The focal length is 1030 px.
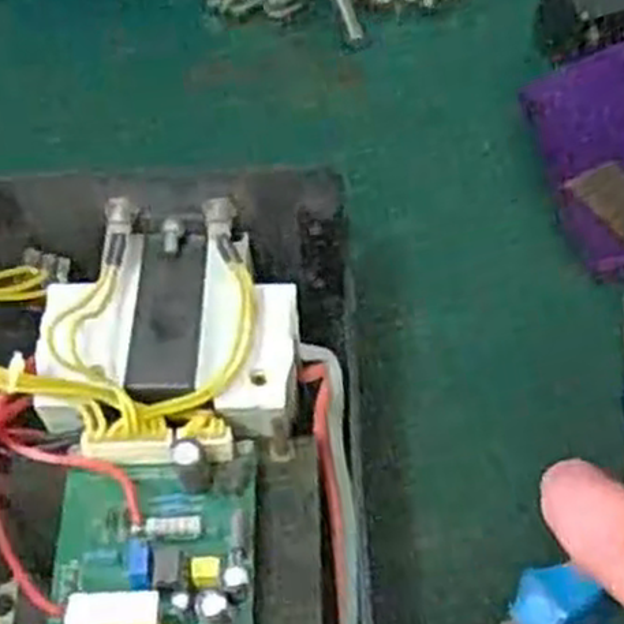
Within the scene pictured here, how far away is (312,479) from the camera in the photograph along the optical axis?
296mm

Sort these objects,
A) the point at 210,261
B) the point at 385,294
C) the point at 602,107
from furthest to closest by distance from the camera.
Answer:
the point at 602,107, the point at 385,294, the point at 210,261

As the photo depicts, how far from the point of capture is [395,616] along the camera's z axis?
0.327m

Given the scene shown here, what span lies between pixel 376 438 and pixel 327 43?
0.252 meters

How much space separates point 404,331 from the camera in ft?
1.373

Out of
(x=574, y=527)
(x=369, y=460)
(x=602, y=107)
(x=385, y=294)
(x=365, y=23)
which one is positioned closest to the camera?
(x=574, y=527)

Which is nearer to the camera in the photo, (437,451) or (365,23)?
(437,451)

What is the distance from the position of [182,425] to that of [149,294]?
1.92 inches

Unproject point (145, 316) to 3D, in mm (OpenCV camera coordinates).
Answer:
(-50, 1, 309)

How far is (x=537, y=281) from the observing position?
440mm

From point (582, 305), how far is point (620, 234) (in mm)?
43

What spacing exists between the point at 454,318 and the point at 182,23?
233 millimetres

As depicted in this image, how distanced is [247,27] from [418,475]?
0.286 metres

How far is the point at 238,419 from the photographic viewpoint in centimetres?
29.2

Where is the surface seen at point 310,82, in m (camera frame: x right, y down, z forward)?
(-0.001, -0.117, 0.528)

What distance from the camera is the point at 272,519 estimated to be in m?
0.290

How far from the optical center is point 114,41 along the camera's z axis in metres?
0.532

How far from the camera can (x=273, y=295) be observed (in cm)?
31.3

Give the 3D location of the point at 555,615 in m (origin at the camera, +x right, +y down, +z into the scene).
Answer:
(0.054, 0.068, 0.230)

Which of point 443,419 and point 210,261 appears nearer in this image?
point 210,261

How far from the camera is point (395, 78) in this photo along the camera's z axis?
1.736ft

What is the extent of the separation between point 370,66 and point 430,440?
0.233 meters

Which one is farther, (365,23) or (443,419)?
(365,23)
